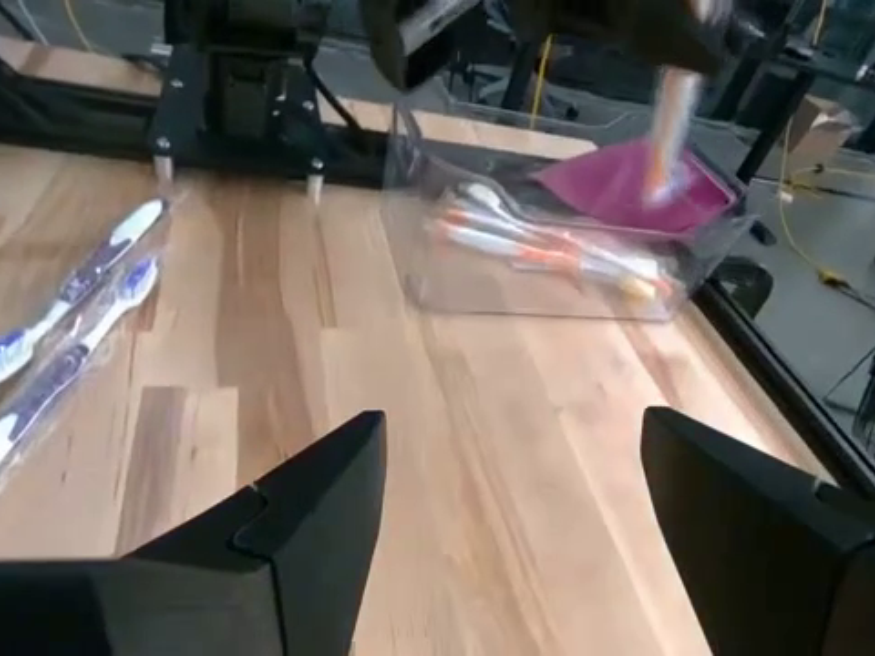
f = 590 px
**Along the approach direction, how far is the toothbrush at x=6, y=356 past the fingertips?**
5.7 in

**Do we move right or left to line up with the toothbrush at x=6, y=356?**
Left

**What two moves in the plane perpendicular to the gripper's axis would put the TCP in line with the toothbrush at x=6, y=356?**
Left by 8.6 in, down by 1.9 in

